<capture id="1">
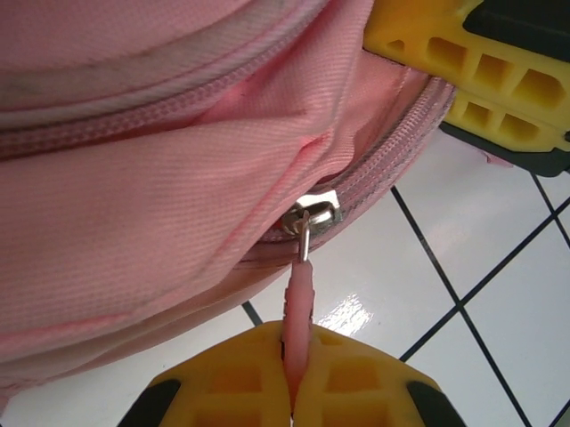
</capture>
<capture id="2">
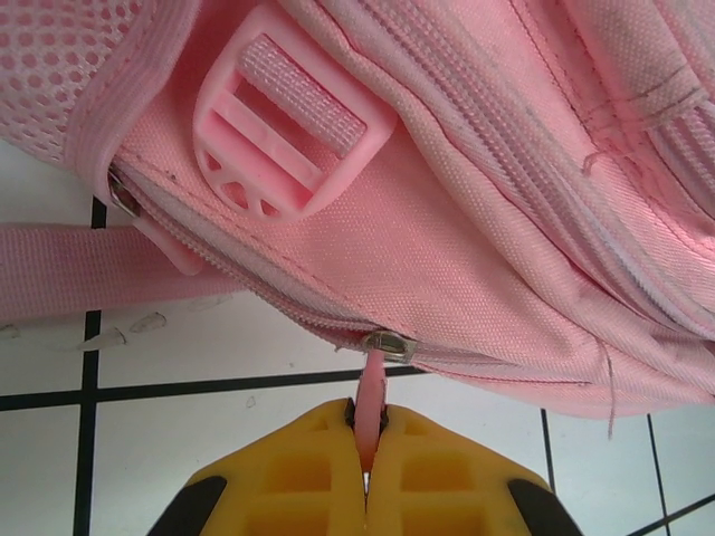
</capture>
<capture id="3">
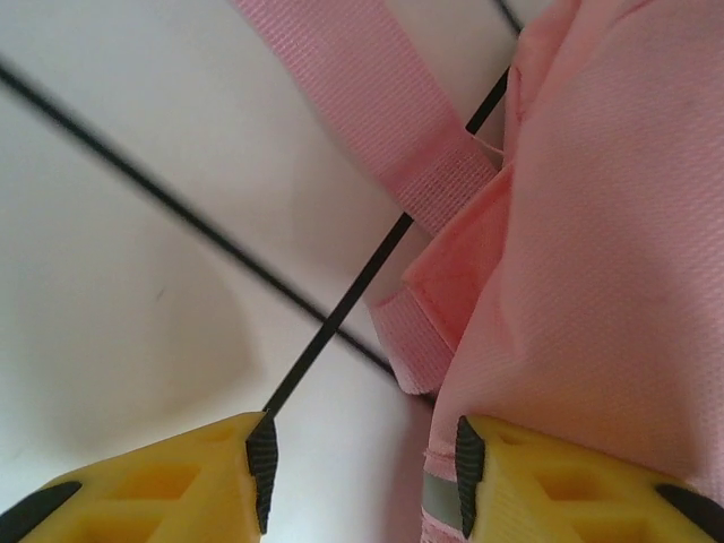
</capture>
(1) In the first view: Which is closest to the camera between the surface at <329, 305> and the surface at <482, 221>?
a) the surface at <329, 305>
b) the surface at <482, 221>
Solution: a)
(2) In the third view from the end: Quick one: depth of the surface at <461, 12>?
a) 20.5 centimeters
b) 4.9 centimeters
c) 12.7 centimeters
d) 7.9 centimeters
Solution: d)
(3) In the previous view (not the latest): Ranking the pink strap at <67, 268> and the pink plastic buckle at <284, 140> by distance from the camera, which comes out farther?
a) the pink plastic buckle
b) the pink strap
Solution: b)
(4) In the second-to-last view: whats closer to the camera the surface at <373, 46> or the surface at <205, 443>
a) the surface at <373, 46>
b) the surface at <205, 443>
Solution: a)
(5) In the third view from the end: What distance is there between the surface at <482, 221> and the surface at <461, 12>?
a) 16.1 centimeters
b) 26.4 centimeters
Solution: a)
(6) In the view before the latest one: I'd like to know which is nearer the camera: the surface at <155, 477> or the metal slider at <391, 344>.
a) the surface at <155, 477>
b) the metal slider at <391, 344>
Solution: b)
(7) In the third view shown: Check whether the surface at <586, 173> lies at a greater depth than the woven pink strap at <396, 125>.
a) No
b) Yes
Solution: a)
